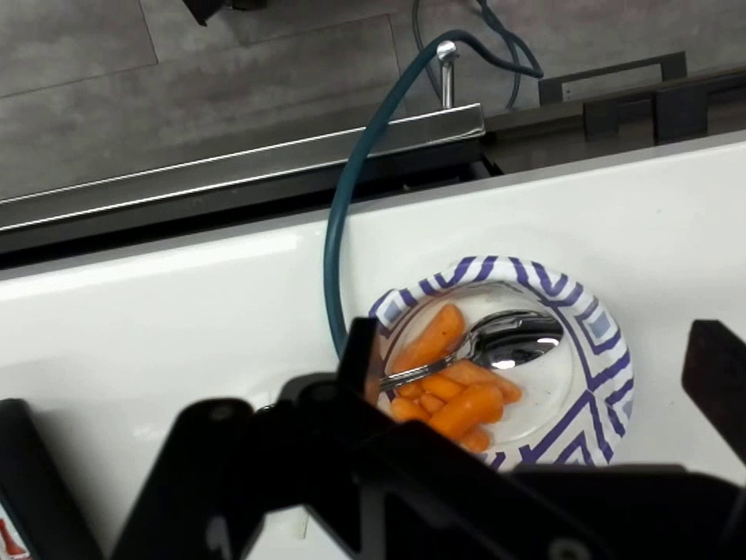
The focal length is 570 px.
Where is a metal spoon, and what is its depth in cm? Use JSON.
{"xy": [517, 339], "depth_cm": 31.1}
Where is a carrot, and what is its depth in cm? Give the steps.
Position in the image: (434, 339)
Edge pixels: (406, 370), (461, 314)
Apparent span = sqrt((461 - 406)**2 + (370 - 314)**2) = 78 px
Real span ~ 4.3 cm
Distance = focal length * real span / apparent span = 570 * 4.3 / 78 = 31.4 cm
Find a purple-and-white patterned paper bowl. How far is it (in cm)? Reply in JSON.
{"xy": [611, 376], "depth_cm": 28.8}
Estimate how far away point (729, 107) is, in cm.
40.1
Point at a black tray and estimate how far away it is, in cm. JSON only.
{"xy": [40, 470], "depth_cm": 34.0}
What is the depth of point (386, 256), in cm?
31.1
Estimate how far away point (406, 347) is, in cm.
31.9
